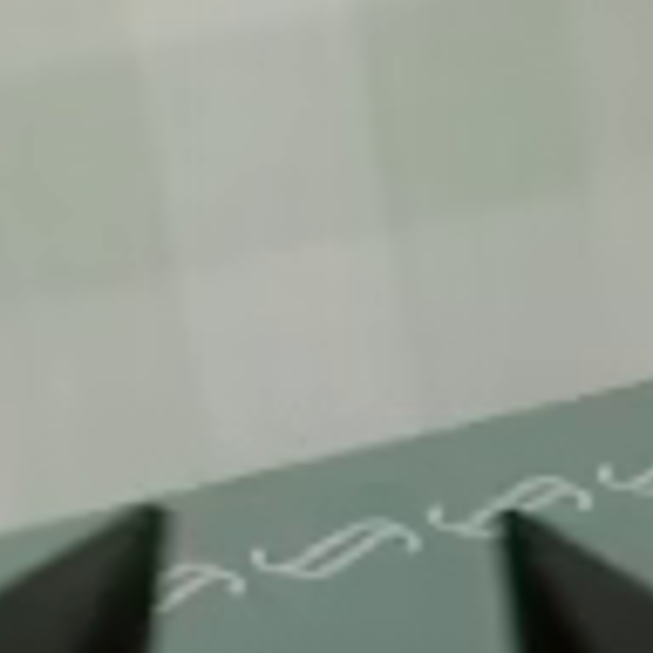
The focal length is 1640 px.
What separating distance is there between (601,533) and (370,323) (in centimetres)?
6.6

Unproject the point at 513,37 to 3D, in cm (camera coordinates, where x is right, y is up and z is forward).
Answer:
(3.4, 5.3, 30.0)

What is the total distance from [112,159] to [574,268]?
9.0 cm

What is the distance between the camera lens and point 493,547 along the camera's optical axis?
0.324 meters

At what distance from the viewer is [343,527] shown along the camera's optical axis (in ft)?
1.043

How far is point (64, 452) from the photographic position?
30.5cm

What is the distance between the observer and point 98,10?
287 millimetres

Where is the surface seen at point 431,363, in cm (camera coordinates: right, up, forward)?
(2.0, -0.7, 31.3)

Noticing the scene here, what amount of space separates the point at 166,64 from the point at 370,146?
40 millimetres

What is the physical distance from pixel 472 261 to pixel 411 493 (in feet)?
0.154

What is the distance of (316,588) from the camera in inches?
12.59

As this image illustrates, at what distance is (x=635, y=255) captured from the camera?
0.314 m

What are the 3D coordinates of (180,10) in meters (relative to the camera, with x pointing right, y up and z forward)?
(-0.026, 0.056, 0.289)

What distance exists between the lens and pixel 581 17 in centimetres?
30.1

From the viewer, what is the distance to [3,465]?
304 millimetres

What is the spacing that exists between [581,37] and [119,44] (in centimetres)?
8.5

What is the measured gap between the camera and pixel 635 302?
31.6cm

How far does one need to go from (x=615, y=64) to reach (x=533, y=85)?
0.016 metres
